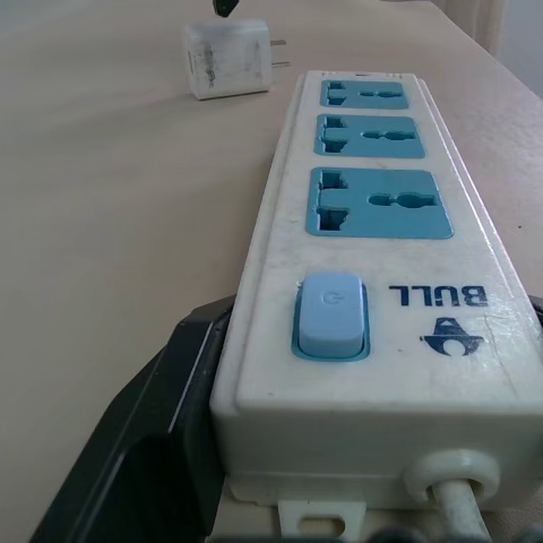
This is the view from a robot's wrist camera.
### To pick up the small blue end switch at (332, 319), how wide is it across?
11 millimetres

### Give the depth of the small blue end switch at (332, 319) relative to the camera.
74 millimetres

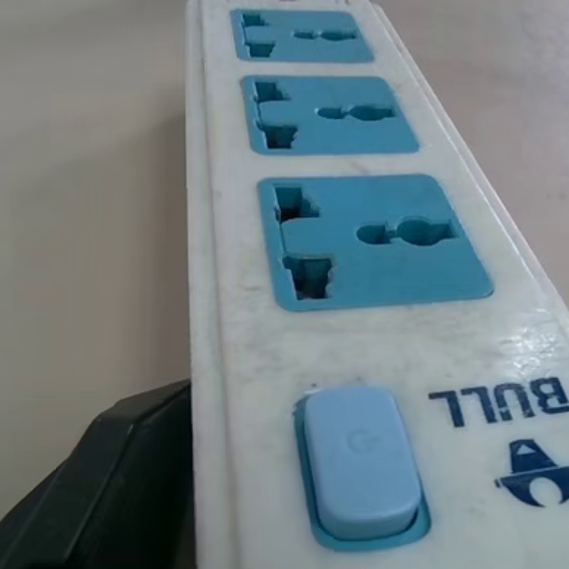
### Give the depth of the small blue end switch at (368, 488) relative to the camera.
62 millimetres

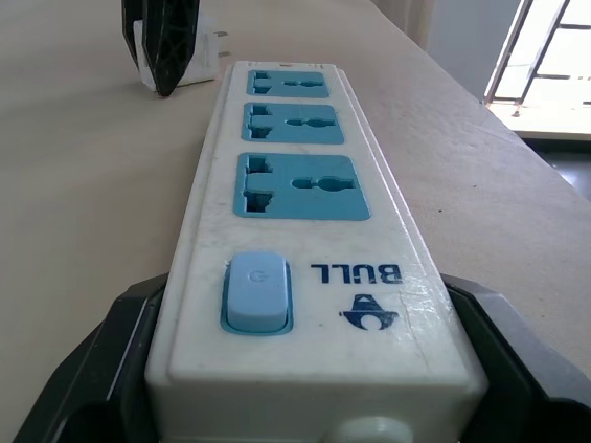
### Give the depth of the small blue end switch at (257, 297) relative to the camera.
72 millimetres

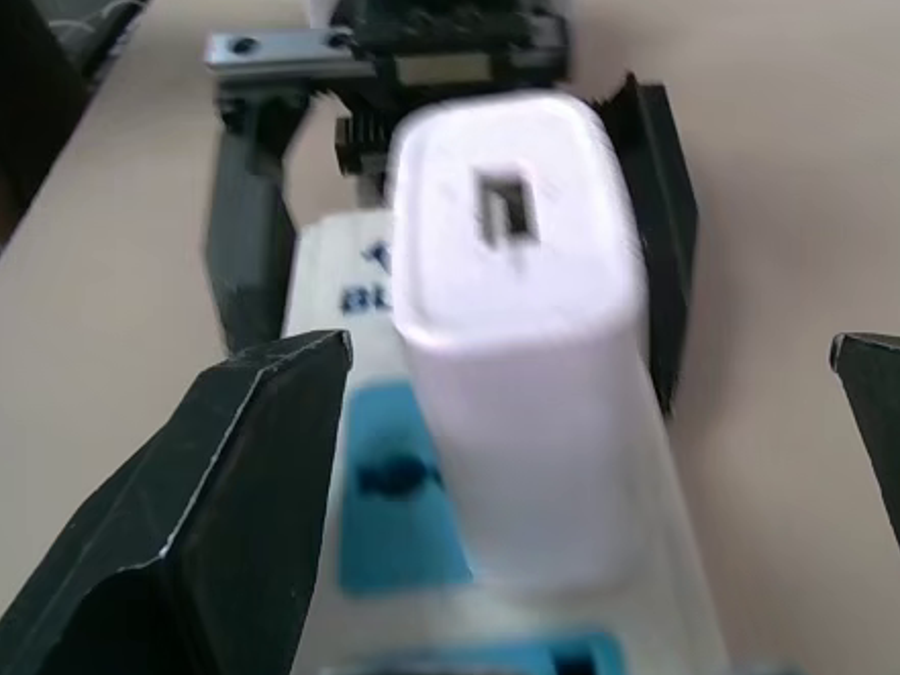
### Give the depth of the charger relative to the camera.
80 millimetres

